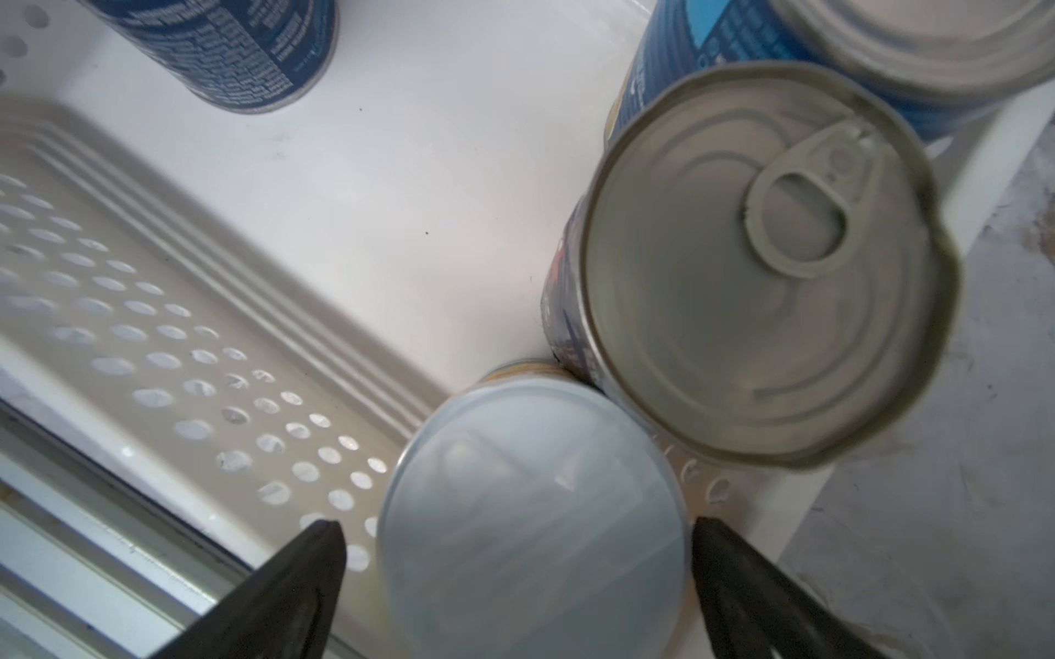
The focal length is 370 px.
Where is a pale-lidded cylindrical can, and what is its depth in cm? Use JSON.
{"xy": [531, 491], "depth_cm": 8.7}
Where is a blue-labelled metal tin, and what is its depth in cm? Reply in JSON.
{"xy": [759, 268], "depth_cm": 7.3}
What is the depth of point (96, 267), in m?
0.141
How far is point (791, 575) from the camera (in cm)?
17.7
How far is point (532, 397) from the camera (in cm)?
8.9
